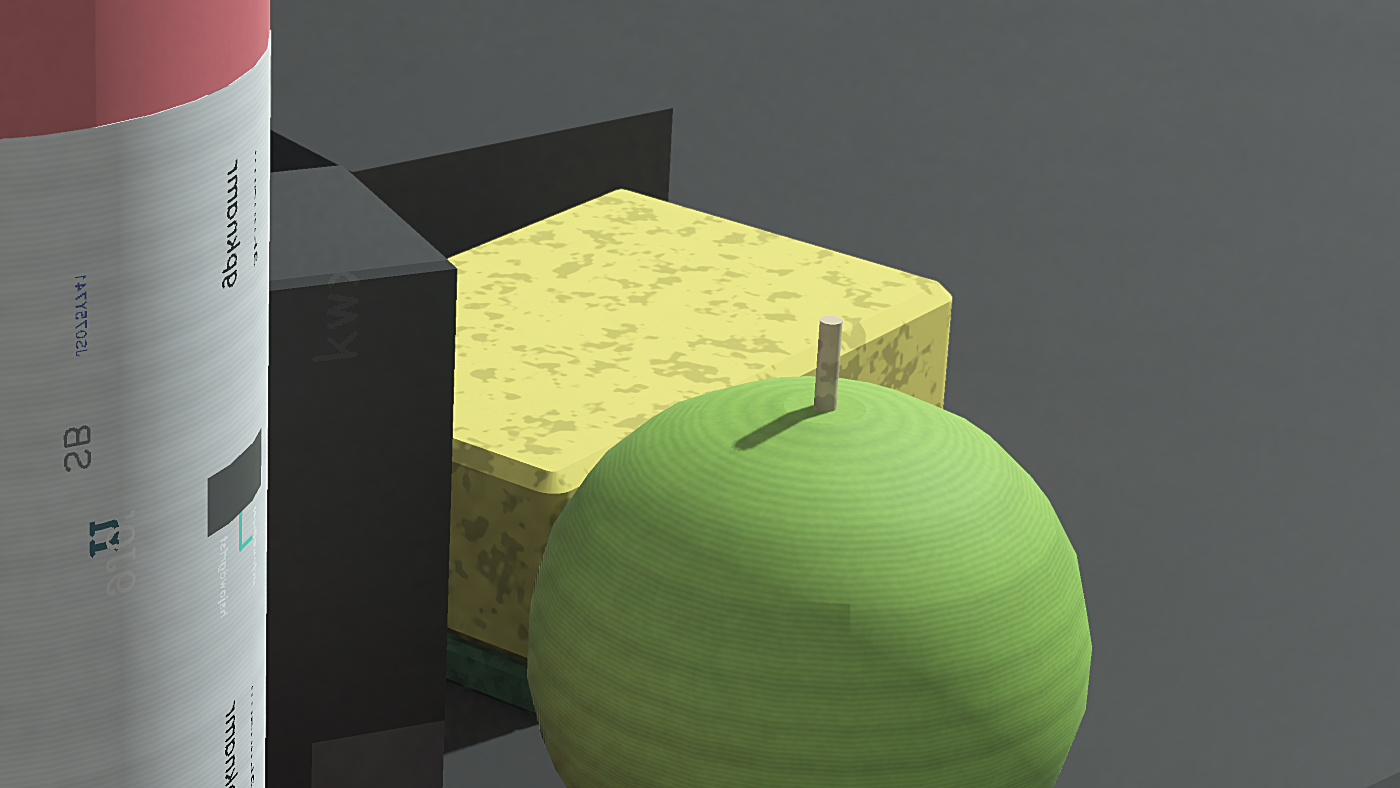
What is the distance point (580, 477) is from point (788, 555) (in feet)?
0.218

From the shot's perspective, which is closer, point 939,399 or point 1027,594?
point 1027,594

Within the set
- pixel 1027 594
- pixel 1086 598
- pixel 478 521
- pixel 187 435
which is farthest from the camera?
pixel 1086 598

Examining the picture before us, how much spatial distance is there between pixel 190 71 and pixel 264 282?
2.8 centimetres

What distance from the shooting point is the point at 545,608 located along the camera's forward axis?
406mm

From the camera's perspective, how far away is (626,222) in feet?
1.733

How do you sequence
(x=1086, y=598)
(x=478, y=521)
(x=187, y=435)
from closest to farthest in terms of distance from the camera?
(x=187, y=435), (x=478, y=521), (x=1086, y=598)

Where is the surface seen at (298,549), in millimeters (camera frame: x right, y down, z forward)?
(-43, 17, 403)

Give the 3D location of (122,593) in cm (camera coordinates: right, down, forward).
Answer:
(-4.9, 1.7, 31.9)

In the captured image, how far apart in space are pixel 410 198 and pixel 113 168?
24.6 cm

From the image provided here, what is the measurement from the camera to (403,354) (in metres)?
0.400

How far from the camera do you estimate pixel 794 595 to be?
0.386 m

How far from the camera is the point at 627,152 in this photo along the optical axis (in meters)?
0.574

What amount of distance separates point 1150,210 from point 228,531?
337 millimetres

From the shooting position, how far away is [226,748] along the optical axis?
1.106ft

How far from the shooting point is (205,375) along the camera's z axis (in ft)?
1.049

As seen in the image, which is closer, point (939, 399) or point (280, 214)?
point (280, 214)

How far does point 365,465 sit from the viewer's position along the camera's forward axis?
403 millimetres

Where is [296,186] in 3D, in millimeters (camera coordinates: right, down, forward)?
(-45, -23, 418)

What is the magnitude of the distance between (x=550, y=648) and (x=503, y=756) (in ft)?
0.163

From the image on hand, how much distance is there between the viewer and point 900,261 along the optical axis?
0.612m
